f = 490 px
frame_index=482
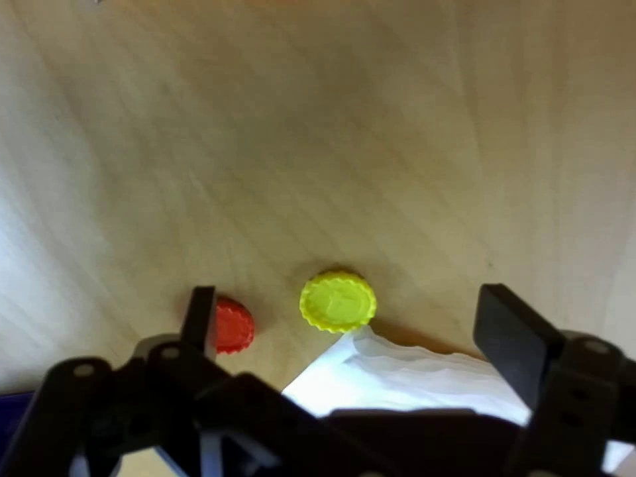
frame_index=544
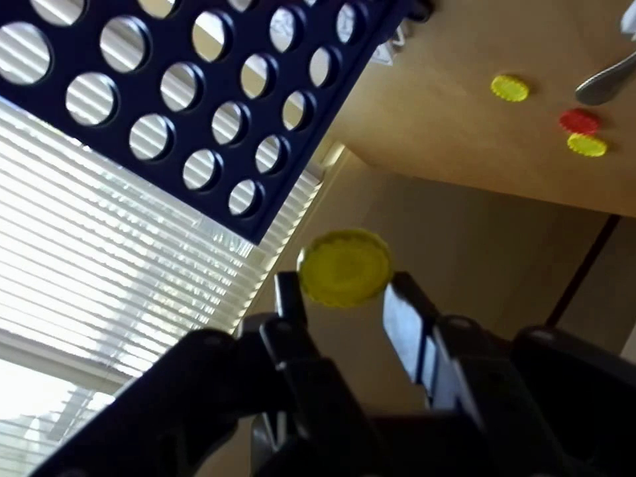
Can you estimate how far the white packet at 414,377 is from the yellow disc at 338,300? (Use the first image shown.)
approx 4.7 centimeters

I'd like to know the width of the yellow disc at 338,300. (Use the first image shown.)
I'd estimate 3.2 centimeters.

